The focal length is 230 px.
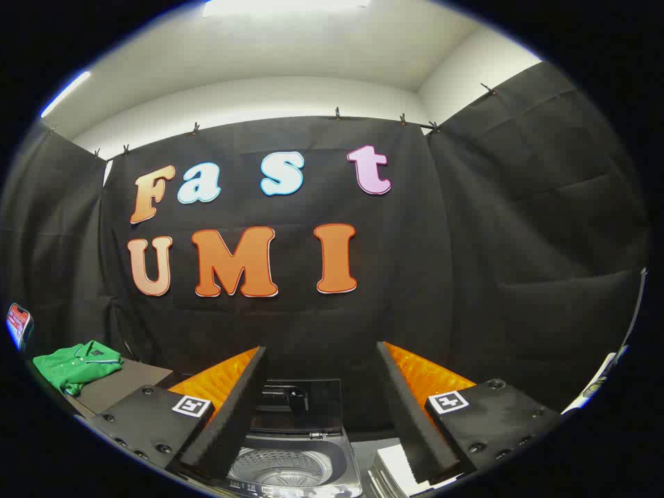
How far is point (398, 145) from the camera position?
1.093 metres

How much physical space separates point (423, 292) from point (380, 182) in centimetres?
62.7

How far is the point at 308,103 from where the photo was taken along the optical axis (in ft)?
3.701

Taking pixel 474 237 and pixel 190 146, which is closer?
pixel 474 237

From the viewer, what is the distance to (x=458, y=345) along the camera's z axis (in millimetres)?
873

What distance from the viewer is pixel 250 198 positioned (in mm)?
969

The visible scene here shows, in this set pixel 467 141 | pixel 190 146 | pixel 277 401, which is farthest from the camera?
pixel 190 146

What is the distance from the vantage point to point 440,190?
104.7 cm

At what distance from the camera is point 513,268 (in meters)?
0.676

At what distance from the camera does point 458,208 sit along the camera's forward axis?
95.6cm

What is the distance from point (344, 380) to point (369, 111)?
173.6 centimetres

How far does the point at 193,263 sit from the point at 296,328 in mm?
583

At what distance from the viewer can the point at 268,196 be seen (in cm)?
97.8

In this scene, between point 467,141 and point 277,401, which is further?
point 467,141

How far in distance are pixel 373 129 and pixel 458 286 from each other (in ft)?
3.433

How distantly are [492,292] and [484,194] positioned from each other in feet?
1.580

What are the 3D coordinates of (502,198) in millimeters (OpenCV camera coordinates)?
(713, -252, 727)

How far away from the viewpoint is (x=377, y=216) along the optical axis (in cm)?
102.0

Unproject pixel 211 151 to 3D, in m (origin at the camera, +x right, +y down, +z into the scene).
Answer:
(-0.648, -0.618, 1.003)

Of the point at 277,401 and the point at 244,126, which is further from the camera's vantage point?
the point at 244,126

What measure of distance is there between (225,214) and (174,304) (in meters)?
0.575

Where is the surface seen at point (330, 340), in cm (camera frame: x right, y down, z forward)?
(-0.5, 46.0, 92.1)

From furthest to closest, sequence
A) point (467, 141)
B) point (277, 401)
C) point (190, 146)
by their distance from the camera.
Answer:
point (190, 146), point (467, 141), point (277, 401)
